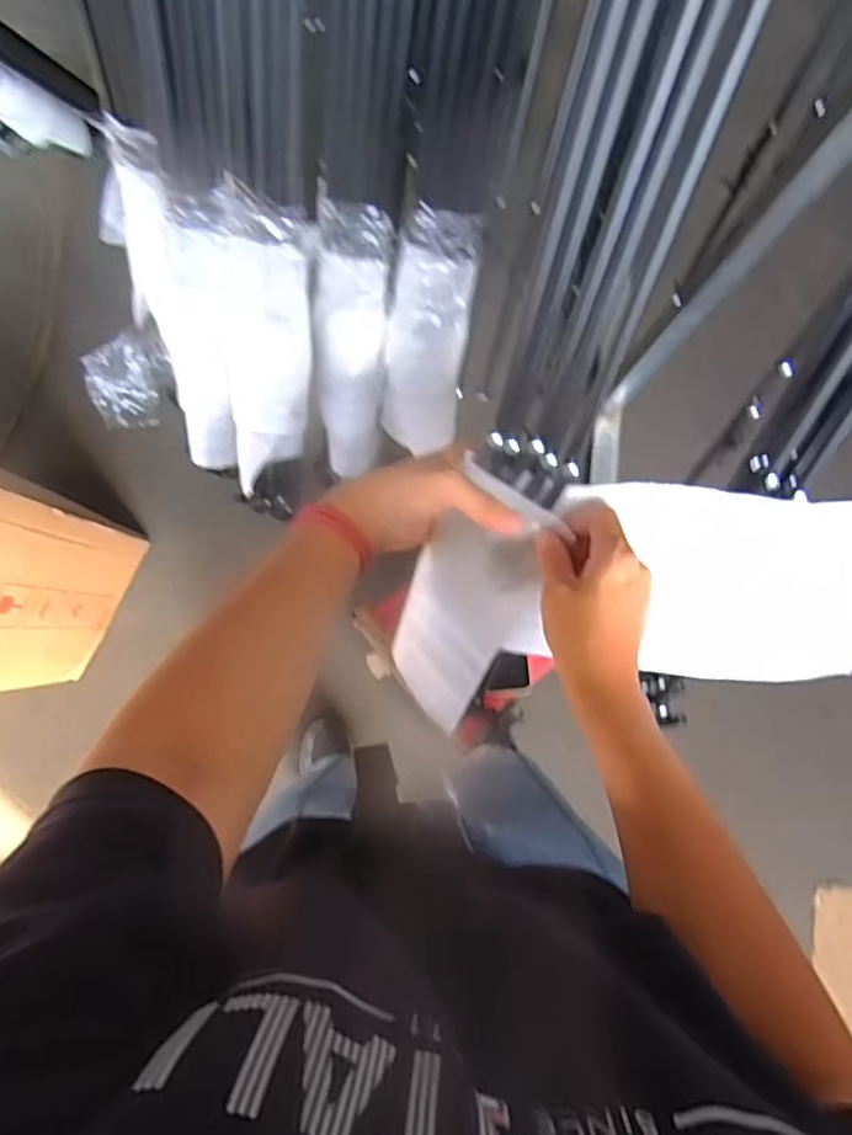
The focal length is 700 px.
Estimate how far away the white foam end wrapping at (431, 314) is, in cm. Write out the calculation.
Edges: (446, 211), (410, 453)
True span ≈ 19.1 cm
Span in pixels = √((446 - 410)² + (453 - 211)²) = 245 px
Distance = focal length · true span / span in pixels = 700 · 19.1 / 245 = 54.6 cm
